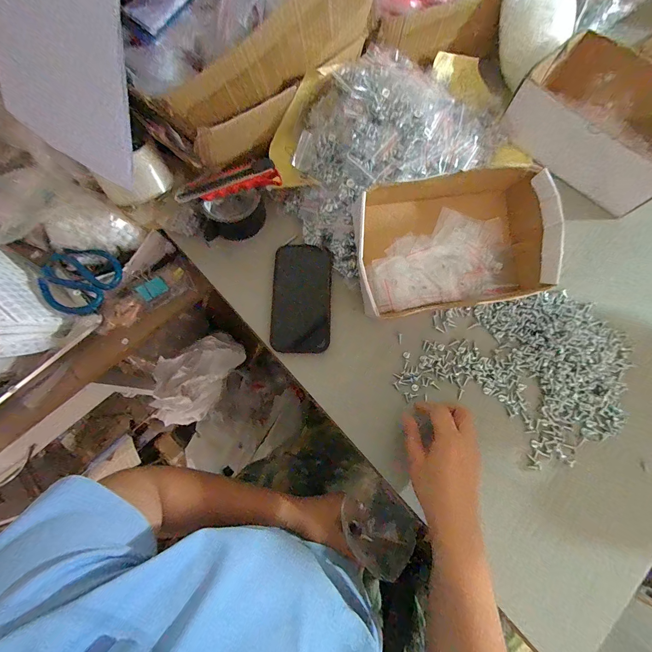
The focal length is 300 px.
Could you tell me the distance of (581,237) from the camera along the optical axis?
1.536ft

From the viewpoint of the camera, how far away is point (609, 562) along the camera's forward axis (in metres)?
0.346

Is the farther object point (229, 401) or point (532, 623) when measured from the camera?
point (229, 401)

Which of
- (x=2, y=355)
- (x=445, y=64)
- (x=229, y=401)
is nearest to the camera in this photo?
(x=2, y=355)

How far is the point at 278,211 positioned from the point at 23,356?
41.6 cm

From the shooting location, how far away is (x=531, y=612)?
33.1 centimetres

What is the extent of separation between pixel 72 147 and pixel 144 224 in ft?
0.430

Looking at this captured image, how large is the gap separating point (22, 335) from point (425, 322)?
0.556m

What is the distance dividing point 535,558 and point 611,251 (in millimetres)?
447

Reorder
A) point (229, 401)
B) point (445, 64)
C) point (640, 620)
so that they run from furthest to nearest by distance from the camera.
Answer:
point (640, 620), point (229, 401), point (445, 64)

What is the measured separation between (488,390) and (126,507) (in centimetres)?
42.1

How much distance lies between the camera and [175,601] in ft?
0.651

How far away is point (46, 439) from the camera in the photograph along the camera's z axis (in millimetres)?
535

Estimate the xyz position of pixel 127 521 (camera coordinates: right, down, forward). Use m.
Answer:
(-0.171, 0.168, 0.259)

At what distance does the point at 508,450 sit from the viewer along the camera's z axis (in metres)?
0.379

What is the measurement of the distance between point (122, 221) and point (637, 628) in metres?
2.057

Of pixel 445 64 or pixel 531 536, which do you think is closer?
pixel 531 536

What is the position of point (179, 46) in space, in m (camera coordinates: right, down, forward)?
(-0.167, -0.319, 0.341)

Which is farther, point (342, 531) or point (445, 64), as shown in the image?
point (445, 64)

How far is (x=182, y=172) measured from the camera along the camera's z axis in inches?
17.29

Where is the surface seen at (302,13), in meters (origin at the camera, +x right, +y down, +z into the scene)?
(-0.027, -0.362, 0.347)

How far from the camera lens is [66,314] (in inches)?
17.87

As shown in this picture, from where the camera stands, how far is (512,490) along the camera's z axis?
1.211 feet
